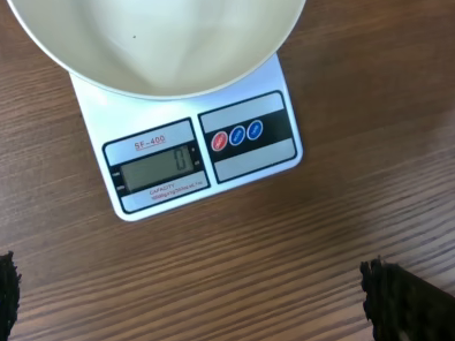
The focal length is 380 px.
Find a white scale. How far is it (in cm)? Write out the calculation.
Location: (182, 150)
Edge pixels: (95, 151), (287, 91)
Size in pixels = √((287 − 95)² + (151 − 91)²) = 201 px
True size ≈ 15.0 cm
Distance from the camera = focal length × true size / size in pixels = 380 × 15.0 / 201 = 28.4 cm
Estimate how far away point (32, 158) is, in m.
0.282
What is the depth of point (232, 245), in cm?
30.3
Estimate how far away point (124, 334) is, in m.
0.291
